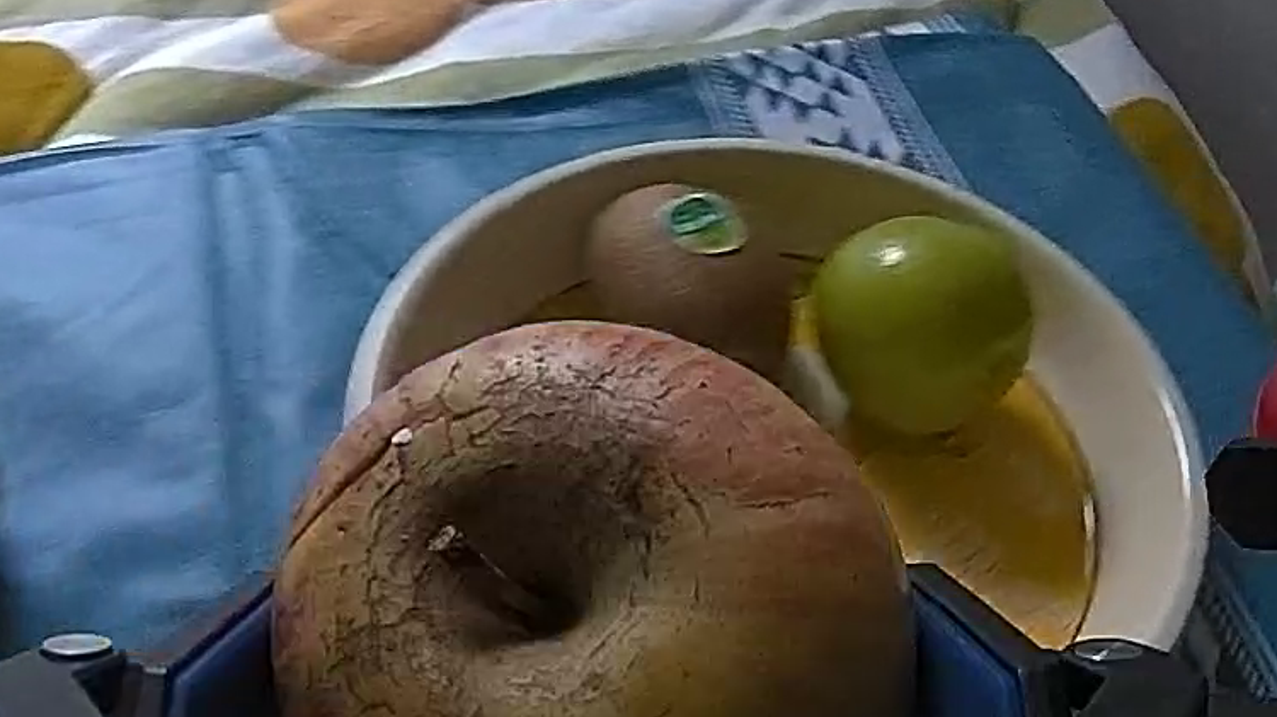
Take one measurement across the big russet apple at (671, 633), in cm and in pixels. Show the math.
Actual size ≈ 6.3 cm
Endpoints: (273, 633), (911, 633)
Size in the image = 911 - 273 = 638 px
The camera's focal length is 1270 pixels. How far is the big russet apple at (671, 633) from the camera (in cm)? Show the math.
Distance = focal length · actual size / size in the image = 1270 · 6.3 / 638 = 12.5 cm
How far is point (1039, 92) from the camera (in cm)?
43.9
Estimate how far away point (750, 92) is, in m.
0.433
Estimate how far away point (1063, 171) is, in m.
0.407
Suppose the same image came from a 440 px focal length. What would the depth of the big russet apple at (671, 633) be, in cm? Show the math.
Distance = focal length · actual size / size in the image = 440 · 6.3 / 638 = 4.3 cm
